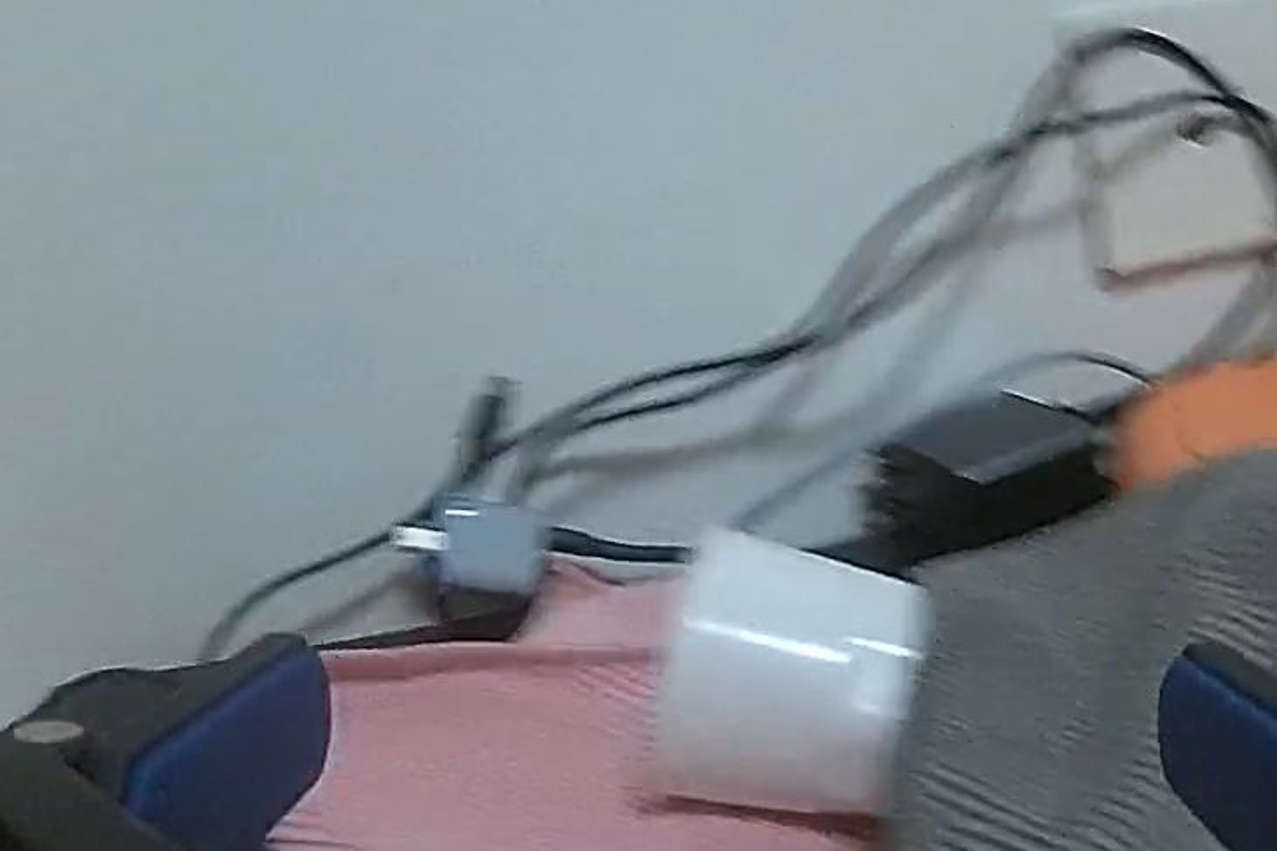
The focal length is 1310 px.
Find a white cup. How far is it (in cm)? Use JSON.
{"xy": [786, 692], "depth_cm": 25.2}
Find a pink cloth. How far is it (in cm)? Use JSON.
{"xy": [568, 850], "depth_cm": 25.2}
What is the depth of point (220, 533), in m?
0.43
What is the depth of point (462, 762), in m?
0.28
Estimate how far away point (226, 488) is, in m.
0.43
